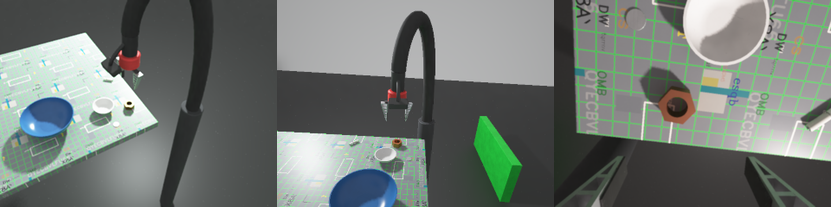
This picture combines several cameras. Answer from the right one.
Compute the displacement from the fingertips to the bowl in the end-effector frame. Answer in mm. 44 millimeters right, 88 millimeters up and 121 millimeters forward.
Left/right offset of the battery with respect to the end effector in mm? 173 millimeters right.
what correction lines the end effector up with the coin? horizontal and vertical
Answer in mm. 54 millimeters left and 98 millimeters up.
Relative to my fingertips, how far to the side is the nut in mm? 14 millimeters left.
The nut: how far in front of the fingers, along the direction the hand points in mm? About 110 millimeters.
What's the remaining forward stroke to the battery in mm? About 120 millimeters.
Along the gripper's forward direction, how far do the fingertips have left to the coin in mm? About 120 millimeters.
